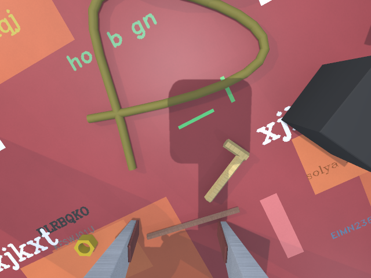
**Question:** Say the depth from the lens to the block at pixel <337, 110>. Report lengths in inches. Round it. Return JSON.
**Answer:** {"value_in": 4}

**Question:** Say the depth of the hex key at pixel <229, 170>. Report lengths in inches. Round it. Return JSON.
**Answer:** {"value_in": 6}

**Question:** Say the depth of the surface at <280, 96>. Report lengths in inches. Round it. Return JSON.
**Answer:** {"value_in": 6}

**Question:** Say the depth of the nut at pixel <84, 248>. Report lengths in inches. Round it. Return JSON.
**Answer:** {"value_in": 7}

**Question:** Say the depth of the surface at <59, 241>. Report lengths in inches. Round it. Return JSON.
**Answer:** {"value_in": 7}

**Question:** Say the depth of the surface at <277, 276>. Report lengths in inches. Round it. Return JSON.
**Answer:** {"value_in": 7}

